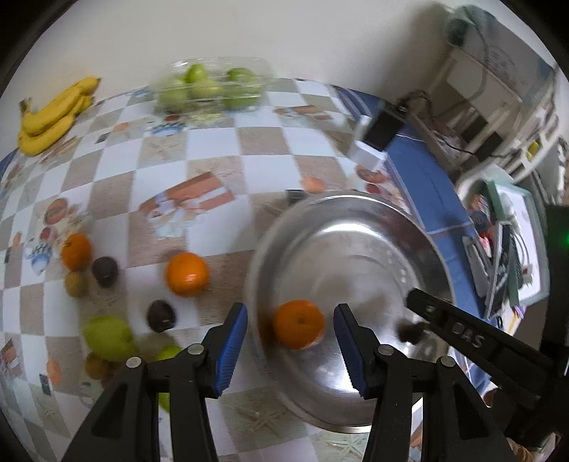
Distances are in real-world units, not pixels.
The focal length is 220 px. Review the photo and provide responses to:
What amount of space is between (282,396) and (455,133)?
2.255 feet

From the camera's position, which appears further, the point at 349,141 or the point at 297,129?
the point at 349,141

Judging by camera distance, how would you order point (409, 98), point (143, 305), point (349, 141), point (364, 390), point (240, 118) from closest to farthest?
point (364, 390), point (143, 305), point (409, 98), point (240, 118), point (349, 141)

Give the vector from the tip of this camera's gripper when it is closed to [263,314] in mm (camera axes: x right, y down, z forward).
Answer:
(-19, 15, 35)

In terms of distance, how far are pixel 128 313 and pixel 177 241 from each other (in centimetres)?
8.4

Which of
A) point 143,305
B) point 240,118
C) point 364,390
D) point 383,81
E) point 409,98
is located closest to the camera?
point 364,390

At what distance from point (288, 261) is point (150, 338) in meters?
0.145

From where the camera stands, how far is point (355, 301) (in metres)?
0.206

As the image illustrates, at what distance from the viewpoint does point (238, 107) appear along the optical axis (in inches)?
10.55

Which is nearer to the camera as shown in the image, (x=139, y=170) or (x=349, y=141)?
(x=139, y=170)

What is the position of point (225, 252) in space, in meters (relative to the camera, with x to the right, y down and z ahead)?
(-0.057, 0.002, 0.196)

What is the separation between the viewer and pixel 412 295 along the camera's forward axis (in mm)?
162

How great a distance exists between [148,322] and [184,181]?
5.91 inches

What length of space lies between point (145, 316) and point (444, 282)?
315mm

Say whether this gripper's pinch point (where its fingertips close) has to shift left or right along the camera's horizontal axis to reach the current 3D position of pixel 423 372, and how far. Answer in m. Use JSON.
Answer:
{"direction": "right", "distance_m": 0.053}

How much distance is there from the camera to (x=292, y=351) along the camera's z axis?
0.174 metres

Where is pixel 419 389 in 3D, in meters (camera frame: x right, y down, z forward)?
(0.051, 0.055, 0.062)

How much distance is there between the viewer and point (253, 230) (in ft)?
0.689

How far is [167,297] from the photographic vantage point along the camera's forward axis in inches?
6.57

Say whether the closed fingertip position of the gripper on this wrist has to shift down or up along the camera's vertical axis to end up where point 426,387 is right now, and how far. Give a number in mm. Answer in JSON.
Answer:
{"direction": "down", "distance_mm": 19}

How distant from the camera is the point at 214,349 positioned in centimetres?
7.8

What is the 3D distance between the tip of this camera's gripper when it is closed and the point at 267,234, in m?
0.068

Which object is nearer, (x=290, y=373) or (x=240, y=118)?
(x=290, y=373)

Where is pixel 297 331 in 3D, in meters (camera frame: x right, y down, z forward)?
(0.007, 0.060, 0.152)

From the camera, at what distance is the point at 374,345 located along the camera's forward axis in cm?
7.9

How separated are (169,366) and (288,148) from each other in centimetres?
27.2

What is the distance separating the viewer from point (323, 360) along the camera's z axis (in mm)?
177
